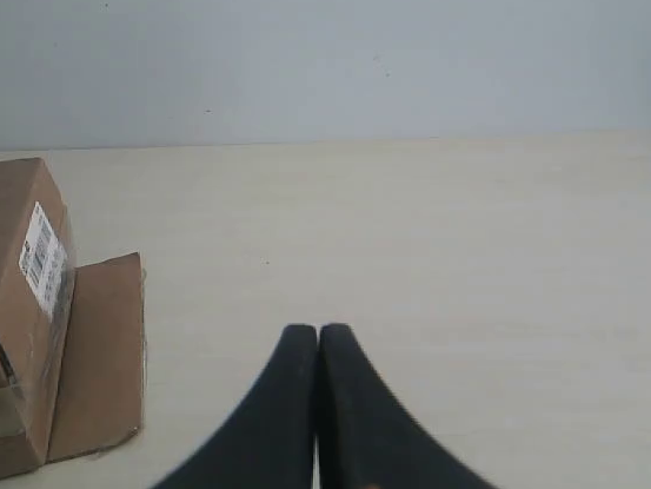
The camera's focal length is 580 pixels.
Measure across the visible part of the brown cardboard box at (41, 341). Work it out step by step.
Real size ≈ 20.3 cm
Edge pixels: (41, 160), (41, 464)
Size in pixels = 464 − 160 = 304 px
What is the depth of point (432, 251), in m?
0.496
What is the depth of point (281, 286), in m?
0.455
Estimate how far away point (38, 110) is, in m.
0.674
